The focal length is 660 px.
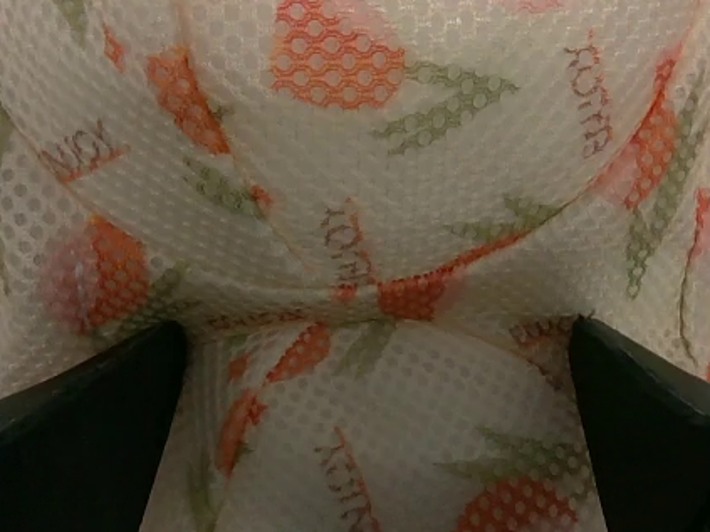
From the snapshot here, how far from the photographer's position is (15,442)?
0.297ft

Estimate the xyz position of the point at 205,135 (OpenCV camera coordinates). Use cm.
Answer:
(-2.4, -2.1, 10.8)

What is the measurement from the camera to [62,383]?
11.1cm

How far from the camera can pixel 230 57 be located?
10.2cm

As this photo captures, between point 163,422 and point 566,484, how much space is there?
83mm

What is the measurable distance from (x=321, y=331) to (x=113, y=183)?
0.047m

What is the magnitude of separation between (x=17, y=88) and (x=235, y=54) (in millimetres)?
37

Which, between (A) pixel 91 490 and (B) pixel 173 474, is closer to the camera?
(A) pixel 91 490

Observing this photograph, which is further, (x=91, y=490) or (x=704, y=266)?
(x=704, y=266)

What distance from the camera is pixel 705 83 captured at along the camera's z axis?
118 mm

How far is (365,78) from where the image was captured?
105 mm

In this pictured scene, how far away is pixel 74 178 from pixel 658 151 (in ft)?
0.344

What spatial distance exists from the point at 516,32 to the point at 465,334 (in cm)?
5.8

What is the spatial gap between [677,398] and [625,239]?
3.7 centimetres

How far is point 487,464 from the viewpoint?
0.127 m

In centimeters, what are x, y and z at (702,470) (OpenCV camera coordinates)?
(4.6, 2.7, 8.4)

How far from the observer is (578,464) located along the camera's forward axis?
5.10 inches

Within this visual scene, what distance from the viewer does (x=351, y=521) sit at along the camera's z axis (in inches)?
5.13

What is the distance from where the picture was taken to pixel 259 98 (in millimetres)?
105

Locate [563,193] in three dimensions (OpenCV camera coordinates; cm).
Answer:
(3.8, -1.3, 11.6)
